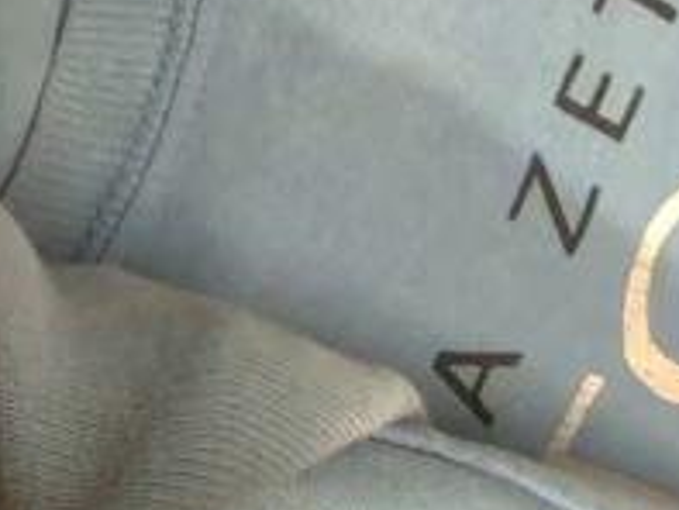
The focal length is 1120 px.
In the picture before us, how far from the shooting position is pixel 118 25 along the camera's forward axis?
14.1 centimetres

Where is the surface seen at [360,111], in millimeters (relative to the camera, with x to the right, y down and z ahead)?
(3, -20, 163)

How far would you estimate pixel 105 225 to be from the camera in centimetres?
14.6

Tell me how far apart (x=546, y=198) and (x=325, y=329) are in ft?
0.133

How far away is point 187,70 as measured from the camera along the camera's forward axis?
14.7 cm

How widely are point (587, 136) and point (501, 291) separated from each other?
27 mm

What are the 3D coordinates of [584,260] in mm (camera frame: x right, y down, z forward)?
(36, 0, 188)

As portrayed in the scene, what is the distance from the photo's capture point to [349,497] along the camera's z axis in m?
0.159

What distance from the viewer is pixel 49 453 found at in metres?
0.088

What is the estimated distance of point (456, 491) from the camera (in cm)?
17.2

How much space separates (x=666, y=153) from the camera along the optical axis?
0.191 m

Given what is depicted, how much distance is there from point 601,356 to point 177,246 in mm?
75

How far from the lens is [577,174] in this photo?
0.184 metres

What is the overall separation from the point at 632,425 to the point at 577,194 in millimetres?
40

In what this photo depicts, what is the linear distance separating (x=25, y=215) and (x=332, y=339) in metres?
0.050

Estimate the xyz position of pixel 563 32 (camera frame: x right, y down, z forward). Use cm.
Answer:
(3.2, -3.3, 17.7)

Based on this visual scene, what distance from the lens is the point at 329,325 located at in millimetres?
168

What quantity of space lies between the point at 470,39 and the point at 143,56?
2.02 inches
